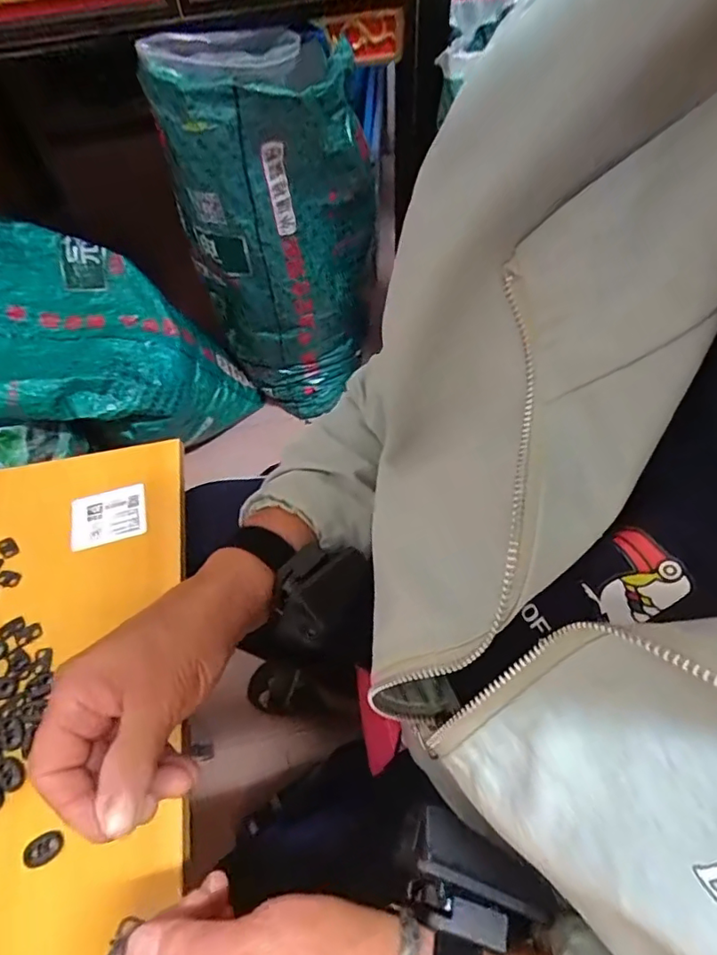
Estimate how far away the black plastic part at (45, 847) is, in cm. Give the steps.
Edge pixels: (23, 863), (63, 835)
Physical span ≈ 2.9 cm
Span in the image = √((63 - 23)² + (863 - 835)²) = 49 px
Focal length ≈ 530 px
Depth = focal length × physical span / span in the image = 530 × 2.9 / 49 = 31.4 cm
